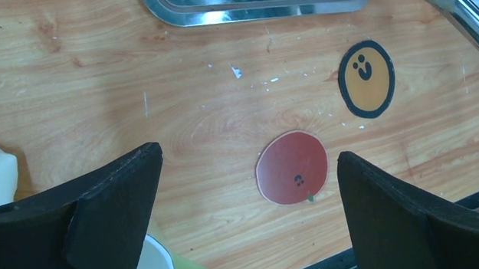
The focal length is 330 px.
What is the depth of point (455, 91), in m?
0.449
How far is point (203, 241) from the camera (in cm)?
32.4
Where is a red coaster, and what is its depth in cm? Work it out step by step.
Location: (293, 162)
Endpoints: (291, 131), (291, 204)
Span in pixels = 204 - 131 = 73 px
Physical span ≈ 7.9 cm
Distance from the camera = focal length * physical span / span in pixels = 330 * 7.9 / 73 = 35.7 cm
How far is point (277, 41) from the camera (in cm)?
35.0
